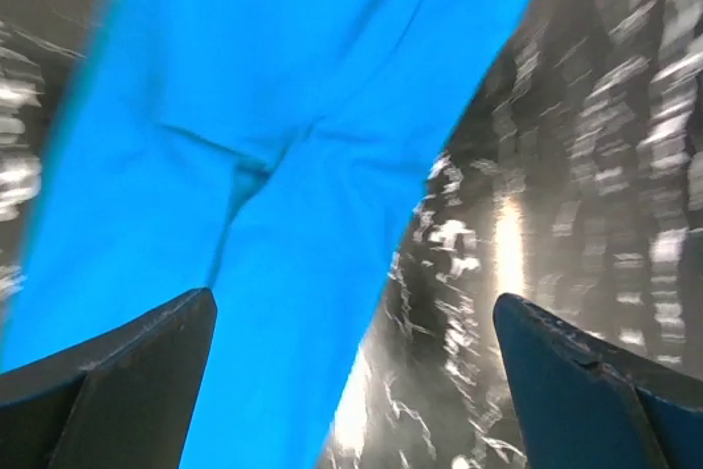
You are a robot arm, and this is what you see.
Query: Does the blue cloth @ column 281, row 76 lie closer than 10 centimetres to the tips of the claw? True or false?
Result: False.
